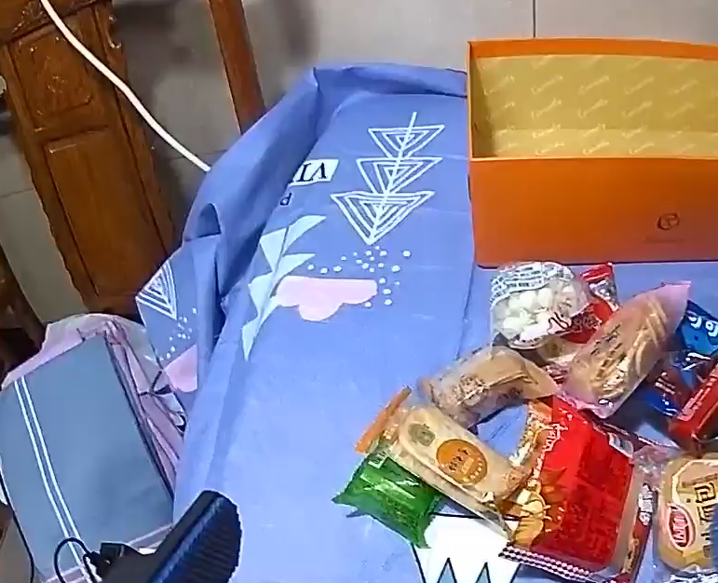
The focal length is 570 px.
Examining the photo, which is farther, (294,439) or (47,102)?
(47,102)

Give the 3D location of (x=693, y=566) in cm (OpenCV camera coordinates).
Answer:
(18.8, 16.0, 26.2)

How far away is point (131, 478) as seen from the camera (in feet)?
2.16

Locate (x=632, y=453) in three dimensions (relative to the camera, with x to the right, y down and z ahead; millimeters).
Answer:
(168, 100, 317)

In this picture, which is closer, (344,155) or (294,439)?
(294,439)

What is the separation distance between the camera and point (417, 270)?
500 mm

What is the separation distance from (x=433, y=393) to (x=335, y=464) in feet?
0.28

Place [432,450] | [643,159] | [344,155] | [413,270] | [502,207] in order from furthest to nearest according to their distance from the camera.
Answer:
[344,155] > [413,270] > [502,207] > [643,159] > [432,450]

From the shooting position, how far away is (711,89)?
51.6cm

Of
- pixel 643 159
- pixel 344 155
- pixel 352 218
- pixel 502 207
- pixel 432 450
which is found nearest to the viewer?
pixel 432 450

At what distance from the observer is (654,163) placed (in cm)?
37.1

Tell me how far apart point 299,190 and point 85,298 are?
443 mm

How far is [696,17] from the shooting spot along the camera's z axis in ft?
1.83

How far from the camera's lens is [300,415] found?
43.0cm

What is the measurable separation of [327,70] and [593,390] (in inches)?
20.03

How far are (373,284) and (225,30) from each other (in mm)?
312

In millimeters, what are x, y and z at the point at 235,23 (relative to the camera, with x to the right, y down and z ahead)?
(-139, -276, 544)

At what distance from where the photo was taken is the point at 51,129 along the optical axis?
0.67 metres

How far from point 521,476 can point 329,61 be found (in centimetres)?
58.9

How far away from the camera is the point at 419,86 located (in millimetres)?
683

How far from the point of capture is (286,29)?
0.69 metres

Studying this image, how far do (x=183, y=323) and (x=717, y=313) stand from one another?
0.60 metres

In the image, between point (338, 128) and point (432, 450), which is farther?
point (338, 128)
